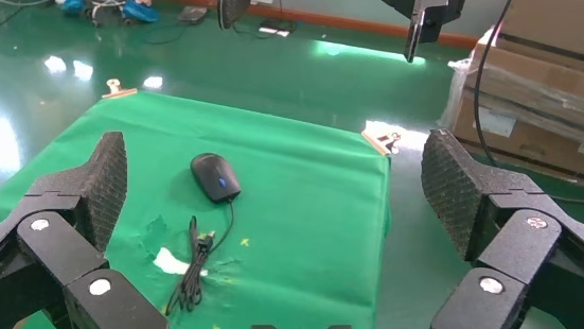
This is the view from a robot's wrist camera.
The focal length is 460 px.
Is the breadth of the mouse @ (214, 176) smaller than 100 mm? yep
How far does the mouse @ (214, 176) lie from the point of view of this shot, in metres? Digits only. 0.745
